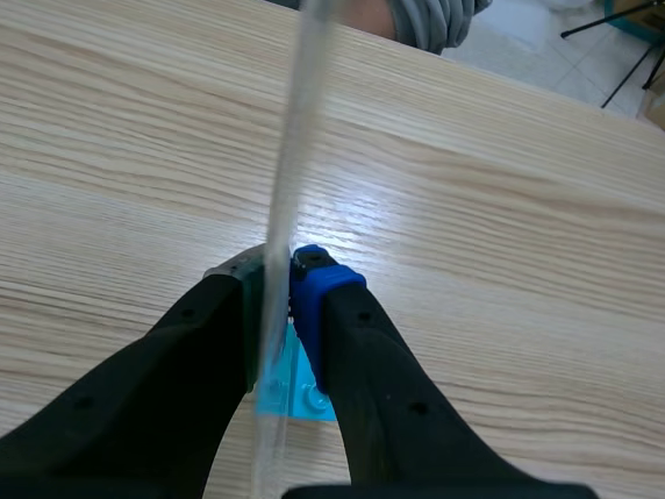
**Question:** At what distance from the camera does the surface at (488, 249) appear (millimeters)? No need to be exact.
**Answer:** 263 mm

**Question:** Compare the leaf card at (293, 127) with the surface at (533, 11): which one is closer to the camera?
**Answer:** The leaf card at (293, 127)

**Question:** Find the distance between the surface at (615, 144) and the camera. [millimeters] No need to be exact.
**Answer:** 330 mm

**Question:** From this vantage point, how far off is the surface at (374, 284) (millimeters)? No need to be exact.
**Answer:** 235 mm

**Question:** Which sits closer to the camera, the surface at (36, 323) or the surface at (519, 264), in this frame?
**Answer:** The surface at (36, 323)

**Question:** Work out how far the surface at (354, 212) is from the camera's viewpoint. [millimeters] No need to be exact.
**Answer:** 248 mm

